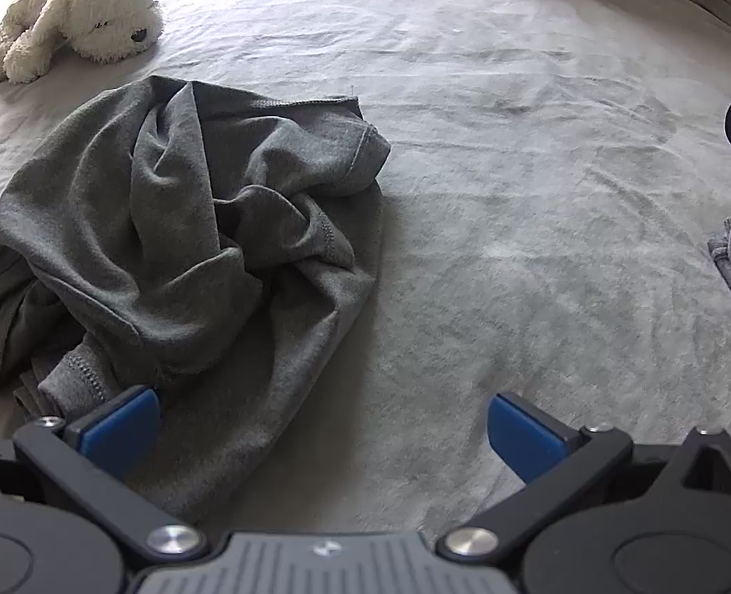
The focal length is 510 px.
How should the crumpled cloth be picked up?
Pinch a raised fold and lift gently.

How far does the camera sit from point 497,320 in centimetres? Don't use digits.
twenty-five centimetres

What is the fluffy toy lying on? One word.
Sheet

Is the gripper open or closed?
The gripper is open.

